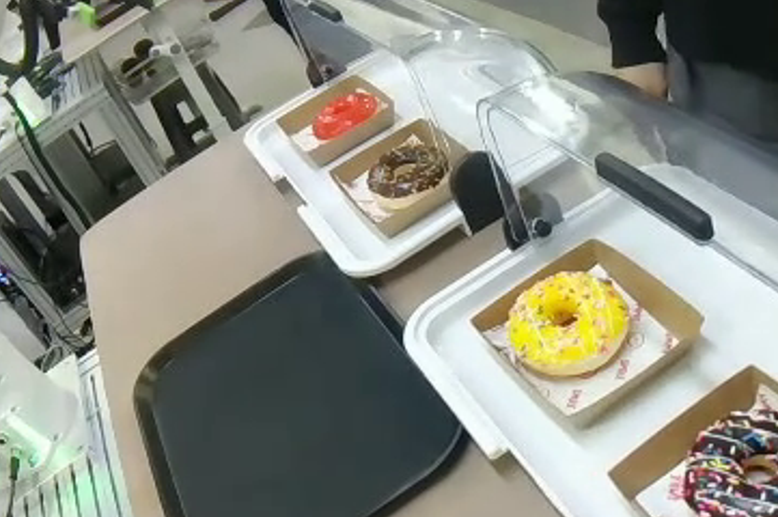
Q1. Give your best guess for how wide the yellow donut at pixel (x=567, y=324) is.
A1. 3.7 inches.

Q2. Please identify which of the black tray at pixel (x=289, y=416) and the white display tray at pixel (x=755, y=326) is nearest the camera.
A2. The white display tray.

